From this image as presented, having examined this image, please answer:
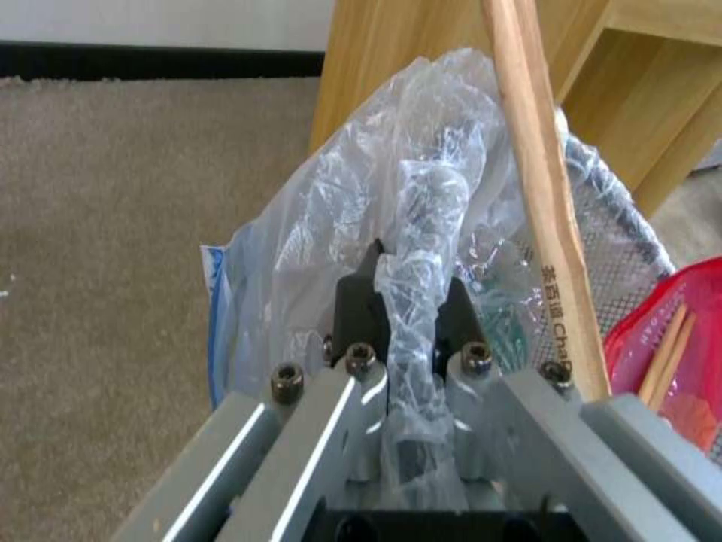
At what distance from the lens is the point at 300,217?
0.528 ft

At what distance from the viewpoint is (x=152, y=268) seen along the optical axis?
1.639 ft

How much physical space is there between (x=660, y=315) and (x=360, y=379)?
0.607 feet

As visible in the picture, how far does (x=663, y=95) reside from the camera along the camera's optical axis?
0.707 m

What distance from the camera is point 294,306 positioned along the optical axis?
0.519 feet

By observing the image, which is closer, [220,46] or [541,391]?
[541,391]

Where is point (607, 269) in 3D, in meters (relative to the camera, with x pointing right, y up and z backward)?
(0.137, 0.001, -0.200)

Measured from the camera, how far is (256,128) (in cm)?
73.9

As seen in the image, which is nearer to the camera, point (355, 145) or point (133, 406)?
point (355, 145)

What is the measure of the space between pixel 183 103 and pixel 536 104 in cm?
74.5

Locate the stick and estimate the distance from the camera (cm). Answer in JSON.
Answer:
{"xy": [538, 187], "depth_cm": 12.0}

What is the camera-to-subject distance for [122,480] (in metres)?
0.362

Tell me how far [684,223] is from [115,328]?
1.585 m

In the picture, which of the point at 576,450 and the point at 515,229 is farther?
the point at 515,229

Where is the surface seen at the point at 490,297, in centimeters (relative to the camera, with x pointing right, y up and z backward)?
(6.2, -0.9, -17.2)

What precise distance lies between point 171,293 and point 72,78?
406 mm

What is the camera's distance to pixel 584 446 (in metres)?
0.069

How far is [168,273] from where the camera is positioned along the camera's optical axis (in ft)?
1.646
